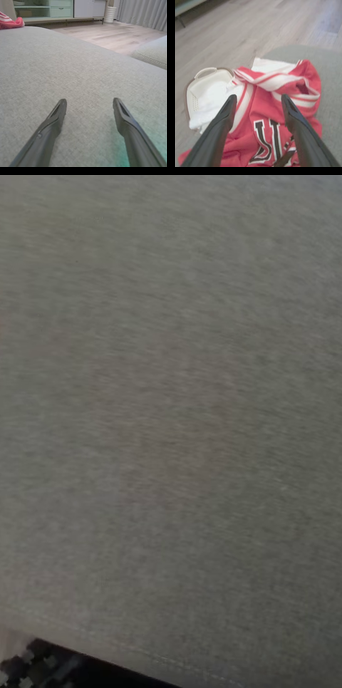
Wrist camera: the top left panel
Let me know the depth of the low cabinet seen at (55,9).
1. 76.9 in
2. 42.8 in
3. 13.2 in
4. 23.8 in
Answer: 1
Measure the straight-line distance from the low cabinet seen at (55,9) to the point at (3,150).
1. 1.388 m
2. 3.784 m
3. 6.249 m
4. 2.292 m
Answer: 4
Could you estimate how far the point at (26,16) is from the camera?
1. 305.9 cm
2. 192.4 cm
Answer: 2
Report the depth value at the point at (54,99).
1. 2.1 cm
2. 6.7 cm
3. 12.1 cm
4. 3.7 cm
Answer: 3
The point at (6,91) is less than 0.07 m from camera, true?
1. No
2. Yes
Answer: 1
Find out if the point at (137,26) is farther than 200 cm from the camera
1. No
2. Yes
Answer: 2
